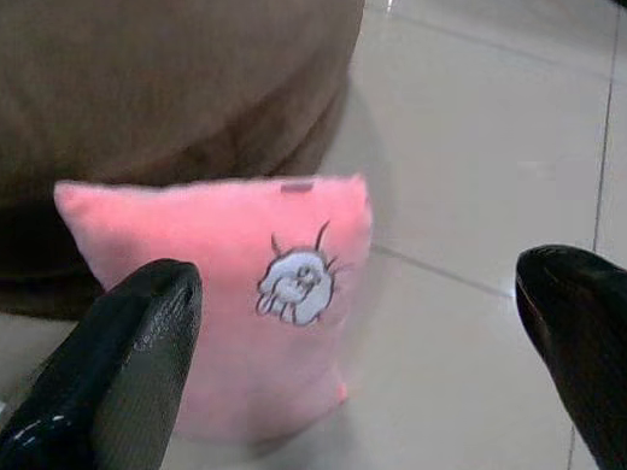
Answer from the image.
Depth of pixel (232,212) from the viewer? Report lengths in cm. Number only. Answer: 38.6
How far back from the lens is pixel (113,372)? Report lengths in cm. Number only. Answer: 6.6
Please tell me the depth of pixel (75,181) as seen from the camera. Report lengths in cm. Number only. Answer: 39.9
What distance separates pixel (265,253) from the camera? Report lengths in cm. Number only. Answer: 38.7
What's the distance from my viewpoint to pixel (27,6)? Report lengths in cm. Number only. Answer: 38.9
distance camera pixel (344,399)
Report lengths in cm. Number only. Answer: 65.1
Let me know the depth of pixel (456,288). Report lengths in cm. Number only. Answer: 74.3
